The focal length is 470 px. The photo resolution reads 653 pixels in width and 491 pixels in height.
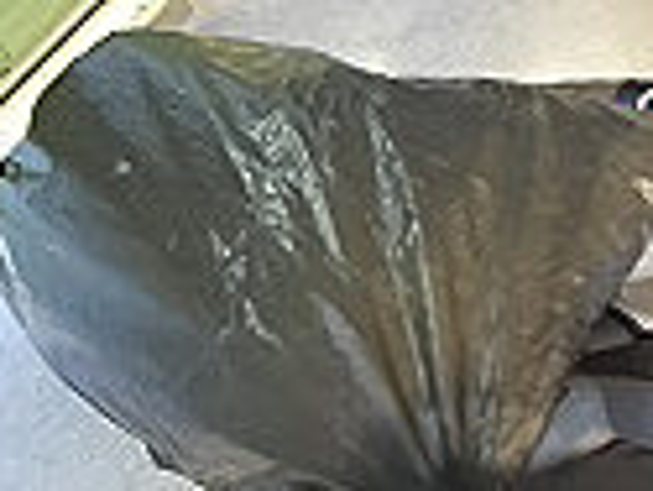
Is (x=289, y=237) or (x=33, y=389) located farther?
(x=33, y=389)

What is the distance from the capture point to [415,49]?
34.67 inches

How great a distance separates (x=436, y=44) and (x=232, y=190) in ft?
2.776

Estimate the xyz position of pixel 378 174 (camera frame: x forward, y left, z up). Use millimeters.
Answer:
(146, -16, 21)

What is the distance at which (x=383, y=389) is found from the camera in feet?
0.411

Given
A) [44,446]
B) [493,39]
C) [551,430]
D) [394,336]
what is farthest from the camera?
[493,39]

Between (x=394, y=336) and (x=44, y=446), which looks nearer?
(x=394, y=336)

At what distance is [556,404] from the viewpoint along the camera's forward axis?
0.453 ft

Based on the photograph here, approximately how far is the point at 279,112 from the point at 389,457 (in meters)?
0.110

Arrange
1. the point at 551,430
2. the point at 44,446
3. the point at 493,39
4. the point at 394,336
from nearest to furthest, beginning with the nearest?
the point at 394,336
the point at 551,430
the point at 44,446
the point at 493,39

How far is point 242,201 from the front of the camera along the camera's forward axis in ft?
0.502

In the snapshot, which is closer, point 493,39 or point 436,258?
point 436,258

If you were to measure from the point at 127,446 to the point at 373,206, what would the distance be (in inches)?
26.19

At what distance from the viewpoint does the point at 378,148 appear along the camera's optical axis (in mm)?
149

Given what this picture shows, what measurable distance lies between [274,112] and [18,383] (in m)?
0.693

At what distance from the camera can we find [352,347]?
129mm

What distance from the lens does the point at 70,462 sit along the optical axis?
0.652m

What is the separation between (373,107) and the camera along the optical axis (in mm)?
158

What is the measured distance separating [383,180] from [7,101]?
742mm

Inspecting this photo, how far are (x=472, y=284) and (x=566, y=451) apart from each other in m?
0.142

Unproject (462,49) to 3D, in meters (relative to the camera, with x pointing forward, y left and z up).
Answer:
(0.883, -0.248, 0.360)

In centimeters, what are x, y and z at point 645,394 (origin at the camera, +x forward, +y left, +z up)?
(27.4, -17.7, -8.3)

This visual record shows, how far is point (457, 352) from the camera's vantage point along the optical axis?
5.03 inches
